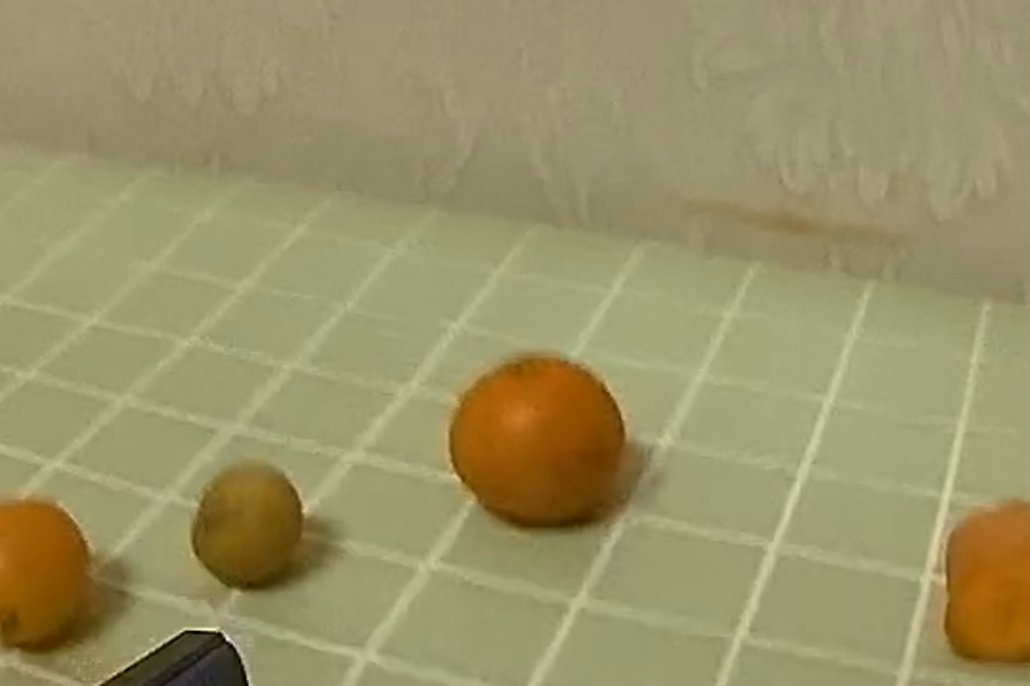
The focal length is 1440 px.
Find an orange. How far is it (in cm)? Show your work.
Pixel: (537, 436)
Edges: (448, 440), (625, 440)
Span in pixels = 625 − 448 = 177 px
True span ≈ 4.3 cm
Depth = focal length × true span / span in pixels = 1440 × 4.3 / 177 = 35.0 cm
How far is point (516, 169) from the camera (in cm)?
51.4
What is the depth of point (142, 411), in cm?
38.3
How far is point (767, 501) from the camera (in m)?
0.36
